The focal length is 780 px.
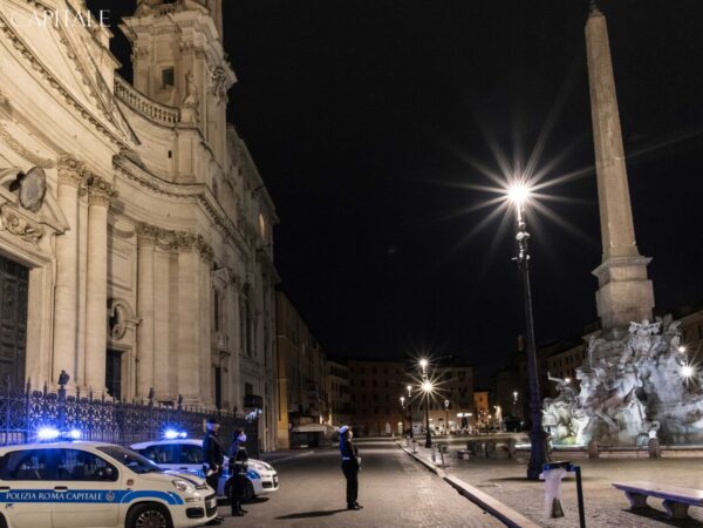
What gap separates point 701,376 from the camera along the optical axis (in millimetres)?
31399

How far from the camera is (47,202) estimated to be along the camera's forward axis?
2408 centimetres

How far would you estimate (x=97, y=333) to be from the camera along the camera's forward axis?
2625cm

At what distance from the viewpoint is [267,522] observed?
13.4m

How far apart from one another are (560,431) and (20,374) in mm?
22870

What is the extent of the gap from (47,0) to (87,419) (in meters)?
14.0

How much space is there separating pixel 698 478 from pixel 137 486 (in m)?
13.7

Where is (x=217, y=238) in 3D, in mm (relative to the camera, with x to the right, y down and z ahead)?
(-7150, -1340, 41077)

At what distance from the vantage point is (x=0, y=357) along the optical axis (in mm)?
22041

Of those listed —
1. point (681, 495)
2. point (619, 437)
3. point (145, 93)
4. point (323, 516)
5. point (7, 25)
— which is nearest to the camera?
point (681, 495)

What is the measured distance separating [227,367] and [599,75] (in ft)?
76.2

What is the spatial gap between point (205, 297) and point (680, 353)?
20702 mm

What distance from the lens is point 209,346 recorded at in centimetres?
3678

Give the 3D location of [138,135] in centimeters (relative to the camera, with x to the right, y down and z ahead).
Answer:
(-966, -583, 3490)

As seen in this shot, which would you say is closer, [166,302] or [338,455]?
[166,302]

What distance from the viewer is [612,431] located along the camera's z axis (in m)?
30.2

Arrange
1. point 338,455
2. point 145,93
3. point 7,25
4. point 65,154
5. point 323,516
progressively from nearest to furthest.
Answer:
1. point 323,516
2. point 7,25
3. point 65,154
4. point 145,93
5. point 338,455

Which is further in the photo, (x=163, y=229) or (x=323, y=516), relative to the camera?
(x=163, y=229)

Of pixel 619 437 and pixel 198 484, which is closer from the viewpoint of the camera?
pixel 198 484

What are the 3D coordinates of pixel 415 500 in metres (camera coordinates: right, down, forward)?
(1.40, 5.21, 17.20)

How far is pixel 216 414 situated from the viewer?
3013 centimetres

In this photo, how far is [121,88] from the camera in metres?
33.3

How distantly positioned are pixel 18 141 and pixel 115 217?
9.31 meters
